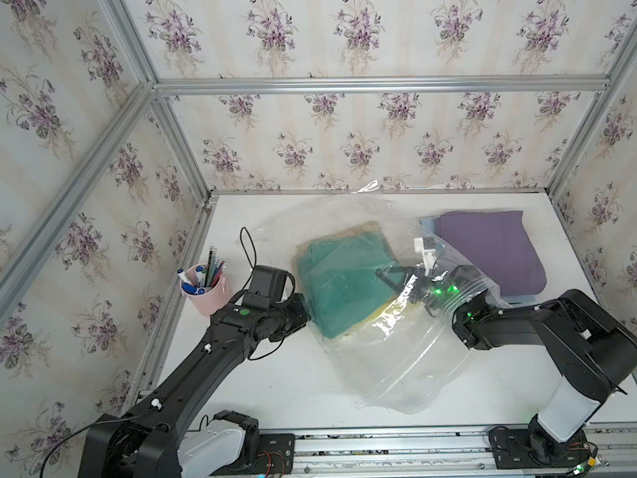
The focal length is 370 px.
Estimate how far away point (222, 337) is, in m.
0.547
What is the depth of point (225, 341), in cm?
53.5
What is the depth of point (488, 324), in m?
0.665
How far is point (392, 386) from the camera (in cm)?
65.8
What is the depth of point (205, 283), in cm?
90.1
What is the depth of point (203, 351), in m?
0.517
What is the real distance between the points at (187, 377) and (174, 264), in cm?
71.1
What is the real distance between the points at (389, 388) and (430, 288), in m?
0.212
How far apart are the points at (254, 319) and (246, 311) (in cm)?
2.4
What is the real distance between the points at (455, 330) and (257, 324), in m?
0.380
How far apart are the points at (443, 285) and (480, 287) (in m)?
0.107
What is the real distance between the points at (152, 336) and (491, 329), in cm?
84.4
